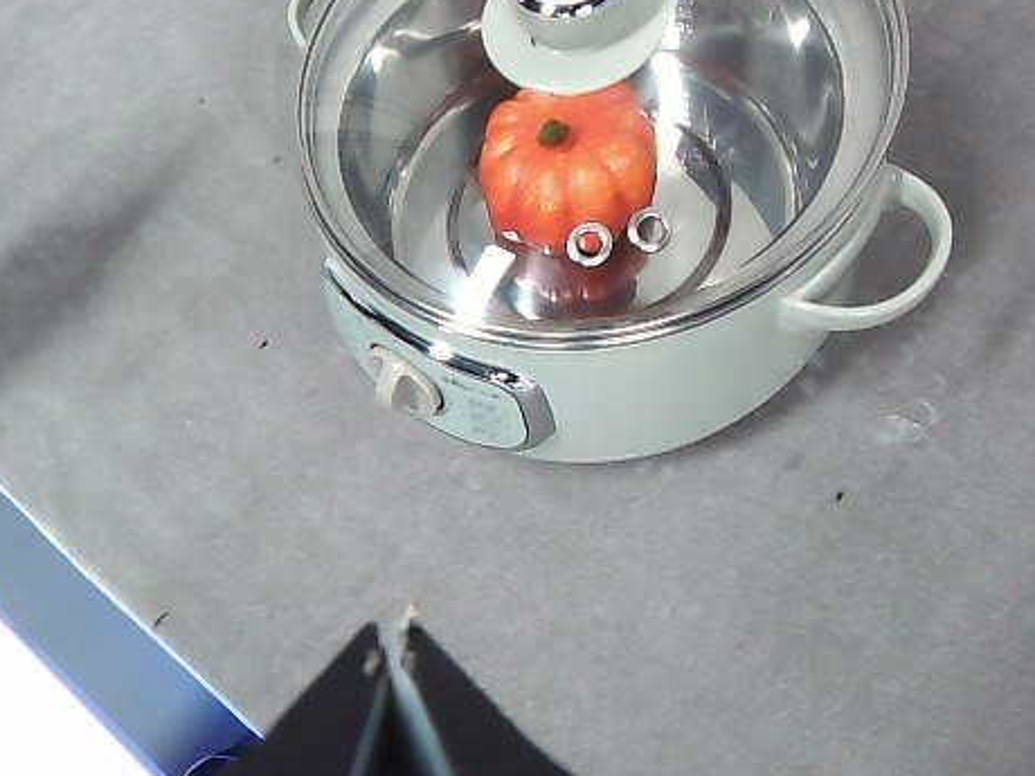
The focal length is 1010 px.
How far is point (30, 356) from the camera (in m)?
0.59
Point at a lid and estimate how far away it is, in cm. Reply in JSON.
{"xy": [599, 120], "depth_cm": 43.5}
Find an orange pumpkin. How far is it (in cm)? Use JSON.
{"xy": [565, 167], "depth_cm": 43.5}
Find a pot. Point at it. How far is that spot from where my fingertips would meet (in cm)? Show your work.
Where the fingertips would meet: at (390, 649), depth: about 13.4 cm
Pot: at (622, 399), depth: about 40.7 cm
Ahead = object depth - fingertip depth = 40.7 - 13.4 = 27.3 cm
Right of the fingertips: about 9.3 cm
Down from the fingertips: about -4.8 cm
Straight-line distance = sqrt(ahead^2 + right^2 + down^2) = sqrt(27.3^2 + 9.3^2 + (-4.8)^2) = 29.2 cm
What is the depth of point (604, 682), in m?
0.46
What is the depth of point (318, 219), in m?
0.41
